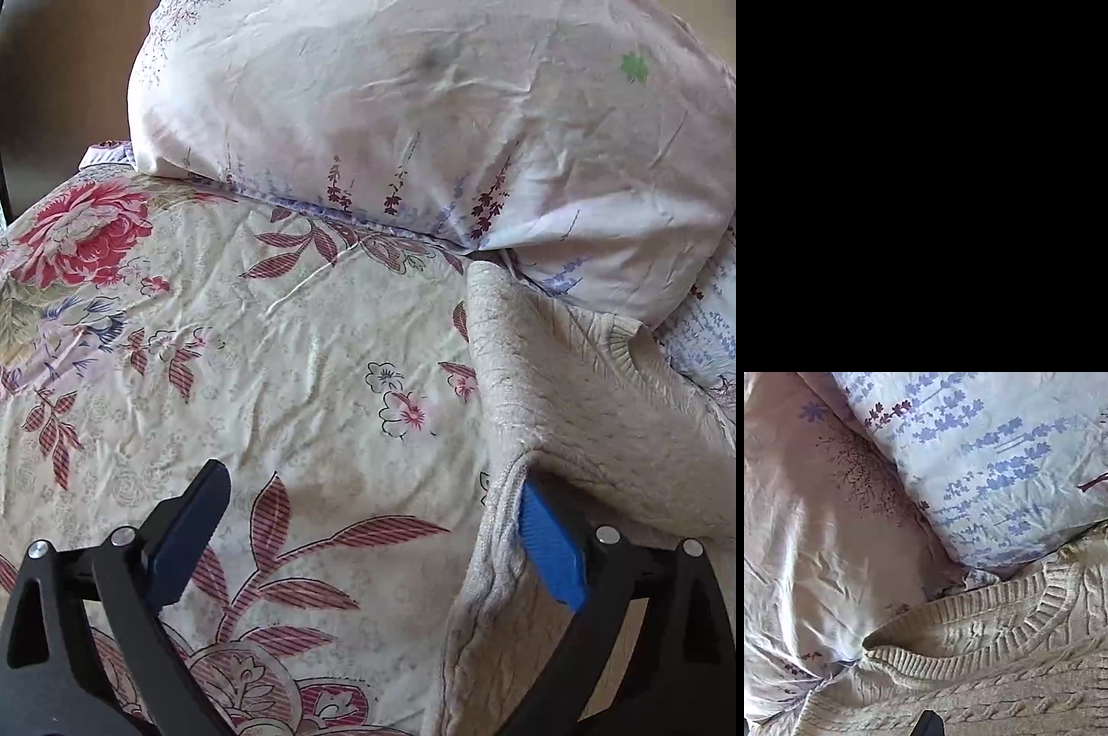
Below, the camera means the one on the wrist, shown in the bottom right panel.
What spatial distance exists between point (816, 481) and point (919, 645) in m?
0.166

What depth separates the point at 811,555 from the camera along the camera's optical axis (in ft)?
1.084

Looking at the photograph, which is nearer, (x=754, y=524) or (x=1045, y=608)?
(x=1045, y=608)

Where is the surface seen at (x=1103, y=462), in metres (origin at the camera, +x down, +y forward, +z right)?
(-0.061, 0.220, 0.107)

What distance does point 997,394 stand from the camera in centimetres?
21.8

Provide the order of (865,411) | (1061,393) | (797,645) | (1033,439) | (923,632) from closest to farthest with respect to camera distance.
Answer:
1. (1061,393)
2. (1033,439)
3. (865,411)
4. (923,632)
5. (797,645)

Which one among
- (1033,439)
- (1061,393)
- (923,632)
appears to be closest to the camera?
(1061,393)

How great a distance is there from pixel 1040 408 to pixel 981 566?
0.142 meters

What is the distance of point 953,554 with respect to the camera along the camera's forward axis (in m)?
0.330

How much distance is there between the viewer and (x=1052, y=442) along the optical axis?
0.729 ft

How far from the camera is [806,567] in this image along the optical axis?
1.102 feet

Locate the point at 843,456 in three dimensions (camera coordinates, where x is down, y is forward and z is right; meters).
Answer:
(-0.082, 0.318, -0.072)

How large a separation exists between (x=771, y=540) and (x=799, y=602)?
6.2 cm

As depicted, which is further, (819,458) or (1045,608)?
(819,458)

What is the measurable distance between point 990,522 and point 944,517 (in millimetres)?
40

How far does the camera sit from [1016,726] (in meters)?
0.177

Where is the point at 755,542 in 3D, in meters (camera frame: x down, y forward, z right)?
(-0.016, 0.344, -0.163)

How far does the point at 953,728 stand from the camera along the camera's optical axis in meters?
0.211

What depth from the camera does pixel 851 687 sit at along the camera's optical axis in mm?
374

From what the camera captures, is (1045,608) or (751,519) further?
(751,519)

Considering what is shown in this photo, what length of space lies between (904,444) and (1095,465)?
0.135m

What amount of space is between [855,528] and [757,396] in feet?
0.530

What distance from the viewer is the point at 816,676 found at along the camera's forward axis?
43.8cm
